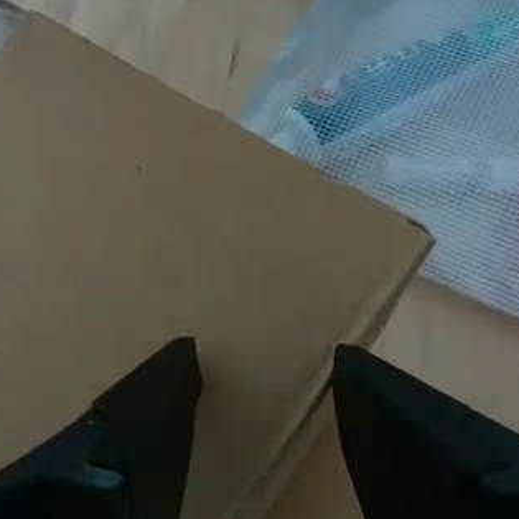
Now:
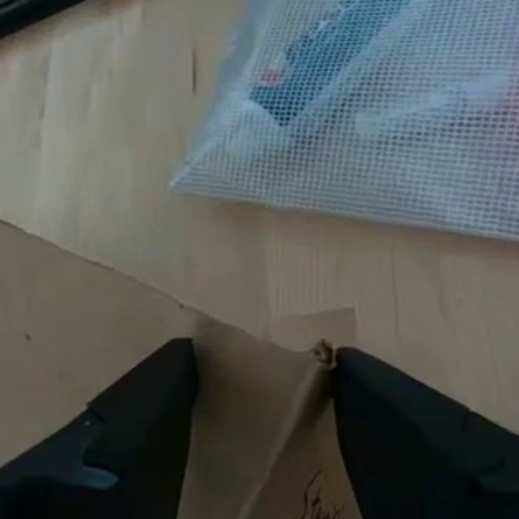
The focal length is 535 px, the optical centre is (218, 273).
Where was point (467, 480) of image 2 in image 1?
on the gripper
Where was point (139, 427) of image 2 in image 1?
on the gripper
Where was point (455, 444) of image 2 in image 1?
on the gripper
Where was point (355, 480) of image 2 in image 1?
on the gripper
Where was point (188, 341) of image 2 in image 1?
on the gripper
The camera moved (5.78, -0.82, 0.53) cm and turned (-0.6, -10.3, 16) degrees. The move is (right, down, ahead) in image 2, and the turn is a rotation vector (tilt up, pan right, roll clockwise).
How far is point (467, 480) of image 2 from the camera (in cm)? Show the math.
Same point in image 1: it moves with the camera, so can't triangulate
Depth ~ 5.9 cm
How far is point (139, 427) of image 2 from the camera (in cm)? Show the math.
Same point in image 1: it moves with the camera, so can't triangulate
Depth ~ 6.9 cm
